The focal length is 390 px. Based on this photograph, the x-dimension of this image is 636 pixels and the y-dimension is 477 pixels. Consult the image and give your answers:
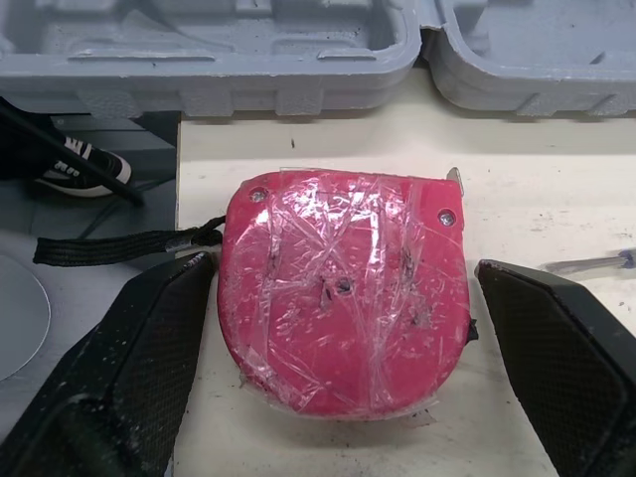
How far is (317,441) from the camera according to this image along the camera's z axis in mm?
85

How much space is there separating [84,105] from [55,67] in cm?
1.3

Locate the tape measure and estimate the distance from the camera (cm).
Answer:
(343,289), 8.3 cm

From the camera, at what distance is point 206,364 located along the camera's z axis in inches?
3.57

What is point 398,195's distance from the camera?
9.3cm

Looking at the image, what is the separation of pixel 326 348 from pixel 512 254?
6.3 centimetres

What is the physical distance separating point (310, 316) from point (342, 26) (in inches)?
3.71

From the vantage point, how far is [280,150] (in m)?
0.114

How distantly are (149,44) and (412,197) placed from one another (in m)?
0.095

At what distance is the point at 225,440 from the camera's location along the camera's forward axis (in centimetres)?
8.5

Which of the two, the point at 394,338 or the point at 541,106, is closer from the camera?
the point at 394,338

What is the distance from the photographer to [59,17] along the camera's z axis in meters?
0.113

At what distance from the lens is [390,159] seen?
115 mm

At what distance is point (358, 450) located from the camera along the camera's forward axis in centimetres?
8.6

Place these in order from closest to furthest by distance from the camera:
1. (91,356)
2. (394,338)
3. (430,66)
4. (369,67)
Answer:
(91,356) → (394,338) → (369,67) → (430,66)

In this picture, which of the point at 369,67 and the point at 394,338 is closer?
the point at 394,338

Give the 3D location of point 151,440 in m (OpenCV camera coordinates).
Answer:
(-0.028, 0.034, 0.065)

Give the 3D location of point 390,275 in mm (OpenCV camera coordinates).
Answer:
(16, 8, 85)
